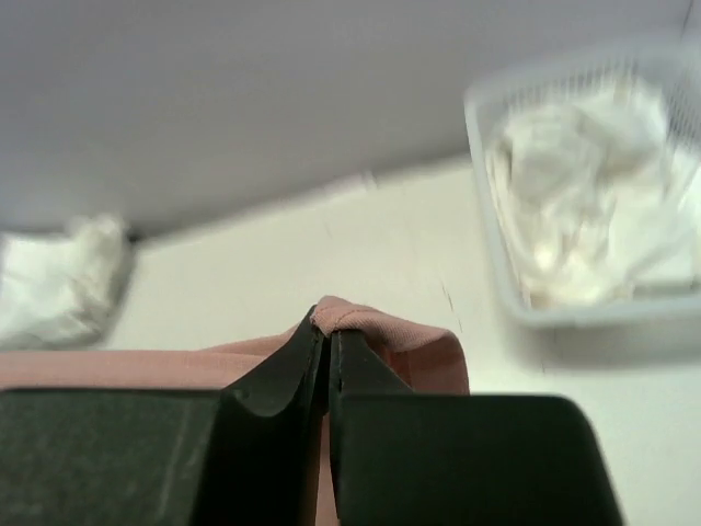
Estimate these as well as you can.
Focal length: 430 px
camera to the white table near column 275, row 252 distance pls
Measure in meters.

about 0.695 meters

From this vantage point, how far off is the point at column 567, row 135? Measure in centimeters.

about 43.8 centimeters

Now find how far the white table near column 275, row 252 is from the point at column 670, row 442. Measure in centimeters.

about 55.0 centimeters

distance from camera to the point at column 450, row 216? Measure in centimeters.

about 61.1 centimeters

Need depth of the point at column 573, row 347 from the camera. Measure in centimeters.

about 46.9 centimeters

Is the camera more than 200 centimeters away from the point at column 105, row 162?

no

